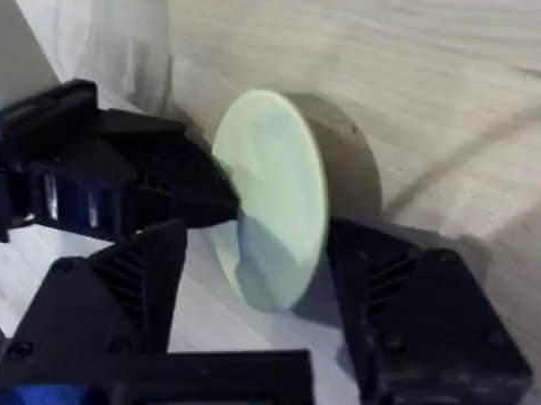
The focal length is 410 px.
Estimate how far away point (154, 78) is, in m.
0.295
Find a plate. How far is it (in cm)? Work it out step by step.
Position in the image: (274, 214)
Endpoints: (267, 312), (273, 91)
Span in pixels = sqrt((273 - 267)^2 + (312 - 91)^2) = 221 px
Actual span: about 11.0 cm
Depth = focal length * actual span / span in pixels = 410 * 11.0 / 221 = 20.4 cm
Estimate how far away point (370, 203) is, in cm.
20.1
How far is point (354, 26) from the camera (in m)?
0.199
